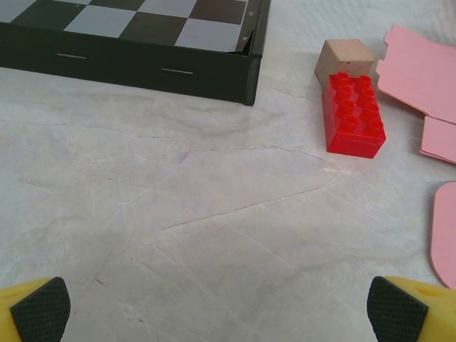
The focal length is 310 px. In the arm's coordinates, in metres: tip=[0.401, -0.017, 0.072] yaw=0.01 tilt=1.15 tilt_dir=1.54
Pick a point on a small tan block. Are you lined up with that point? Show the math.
Small tan block: pixel (346, 61)
Going straight down, the gripper lands at: (207, 337)
Error right in the image: about 0.099 m
Error up in the image: about 0.176 m
Image right, in the arm's axes = (cos(yaw), sin(yaw)) = (cos(0.01), sin(0.01)) = (1.000, 0.010)
Image up, in the arm's axes = (-sin(yaw), cos(yaw)) = (-0.010, 1.000)
Move = error right * image right + error up * image up = 0.099 * (1.000, 0.010) + 0.176 * (-0.010, 1.000) = (0.097, 0.177) m
New position = tip + move = (0.401, -0.017) + (0.097, 0.177) = (0.498, 0.160) m
Length of the move = sqrt(0.097^2 + 0.177^2) = 0.202 m
Lined up (within 0.02 m)? 0.202 >= 0.02, so no
